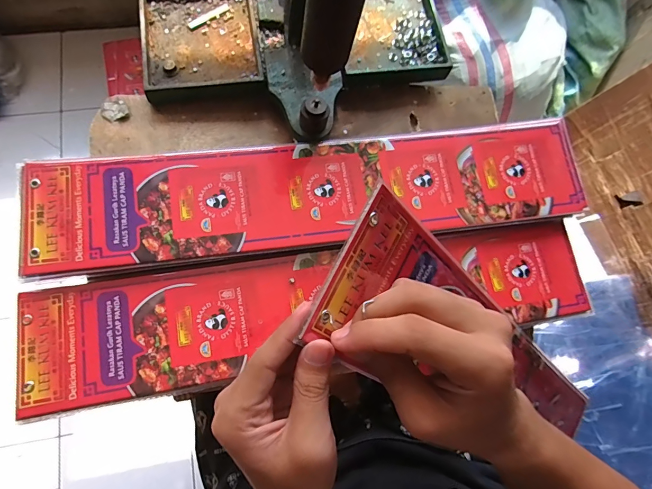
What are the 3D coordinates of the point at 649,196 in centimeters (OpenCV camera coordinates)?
(94.9, -14.2, 118.7)

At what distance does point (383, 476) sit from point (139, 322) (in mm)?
284

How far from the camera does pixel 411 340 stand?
19.1 centimetres

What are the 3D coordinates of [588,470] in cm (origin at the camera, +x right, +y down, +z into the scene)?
(18.8, 16.3, 28.6)

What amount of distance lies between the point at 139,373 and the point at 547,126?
0.514 m

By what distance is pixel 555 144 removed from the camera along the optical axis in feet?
1.489

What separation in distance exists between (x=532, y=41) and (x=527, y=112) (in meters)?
0.195

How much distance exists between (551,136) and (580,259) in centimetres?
109.2

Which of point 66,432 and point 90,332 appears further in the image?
point 66,432

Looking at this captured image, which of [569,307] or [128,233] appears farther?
[569,307]

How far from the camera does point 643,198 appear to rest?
1.201 meters

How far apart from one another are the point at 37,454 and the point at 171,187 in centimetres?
98.6

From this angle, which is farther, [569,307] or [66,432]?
[66,432]

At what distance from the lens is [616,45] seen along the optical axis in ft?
4.270

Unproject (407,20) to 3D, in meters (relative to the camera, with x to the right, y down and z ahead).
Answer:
(0.101, -0.284, 0.483)

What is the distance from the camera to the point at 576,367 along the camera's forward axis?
3.689 feet

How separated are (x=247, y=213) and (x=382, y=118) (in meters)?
0.211

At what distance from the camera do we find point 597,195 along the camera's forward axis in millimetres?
1291

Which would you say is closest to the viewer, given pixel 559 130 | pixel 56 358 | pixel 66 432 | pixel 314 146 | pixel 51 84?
pixel 56 358

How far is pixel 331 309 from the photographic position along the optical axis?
0.742ft

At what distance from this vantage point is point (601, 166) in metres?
1.268

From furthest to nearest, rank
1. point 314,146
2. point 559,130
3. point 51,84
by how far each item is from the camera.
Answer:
point 51,84
point 559,130
point 314,146

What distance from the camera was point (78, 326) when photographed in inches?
12.78
